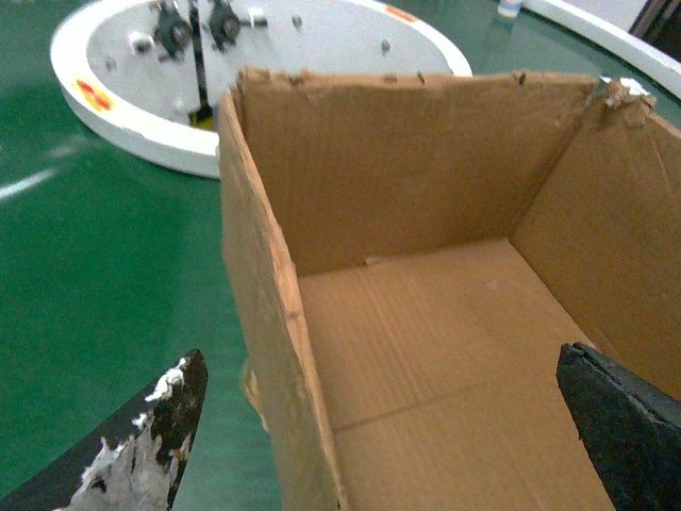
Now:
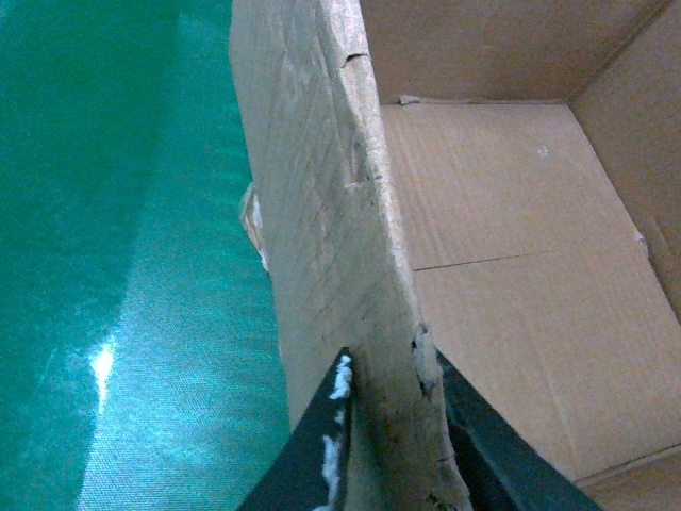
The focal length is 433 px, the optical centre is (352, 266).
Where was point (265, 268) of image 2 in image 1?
[265, 430]
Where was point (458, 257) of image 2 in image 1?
[432, 392]
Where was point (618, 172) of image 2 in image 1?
[561, 293]
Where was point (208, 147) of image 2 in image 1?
[208, 327]
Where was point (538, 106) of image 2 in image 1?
[482, 247]
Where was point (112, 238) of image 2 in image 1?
hidden
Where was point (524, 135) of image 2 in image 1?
[474, 273]
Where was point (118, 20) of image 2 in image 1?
[132, 235]
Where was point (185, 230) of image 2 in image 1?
hidden
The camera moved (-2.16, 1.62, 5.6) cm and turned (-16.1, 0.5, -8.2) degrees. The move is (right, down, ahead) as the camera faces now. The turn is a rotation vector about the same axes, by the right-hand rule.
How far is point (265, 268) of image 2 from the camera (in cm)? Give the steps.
Same point in image 1: (265, 430)
Lens distortion: small
Without the rotation = (265, 430) rotated by (16.1, -0.5, 8.2) degrees = (253, 289)
Shift in y = 289 - 268 = 21 px
Pixels from centre = 289 - 266 = 23 px
Depth = (focal length * move down - pixels from centre * move ahead) / shift = (433 * 1.62 - 23 * 5.6) / 21 = (701.46 - 128.8) / 21 = 572.66 / 21 = 27.3 cm
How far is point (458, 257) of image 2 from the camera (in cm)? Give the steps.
Same point in image 1: (432, 392)
Lens distortion: small
Without the rotation = (432, 392) rotated by (16.1, -0.5, 8.2) degrees = (415, 277)
Shift in x = 415 - 458 = -43 px
Pixels from centre = 415 - 352 = 63 px
Depth = (focal length * move right - pixels from centre * move ahead) / shift = (433 * (-2.16) - 63 * 5.6) / (-43) = (-935.28 - 352.8) / (-43) = -1288.08 / (-43) = 30.0 cm
